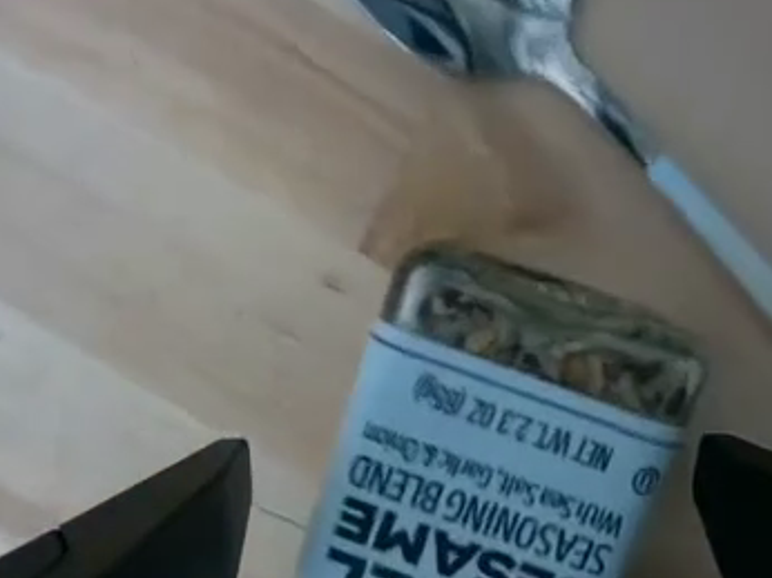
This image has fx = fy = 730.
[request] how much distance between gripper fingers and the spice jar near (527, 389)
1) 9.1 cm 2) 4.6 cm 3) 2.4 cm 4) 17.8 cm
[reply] 3)
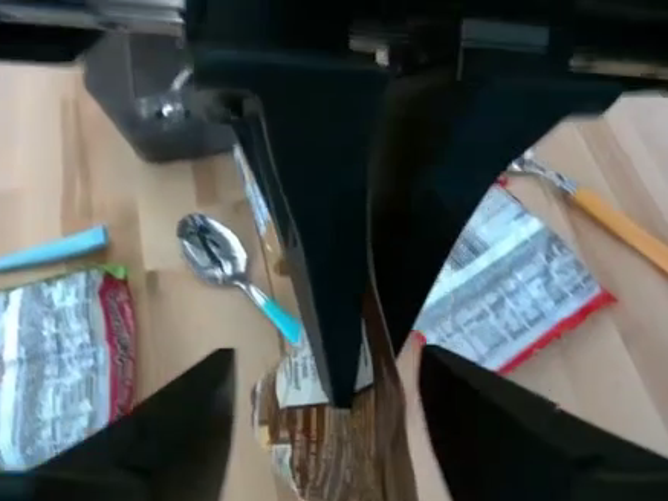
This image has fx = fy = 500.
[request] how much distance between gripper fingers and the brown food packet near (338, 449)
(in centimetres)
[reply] 2.3 cm.
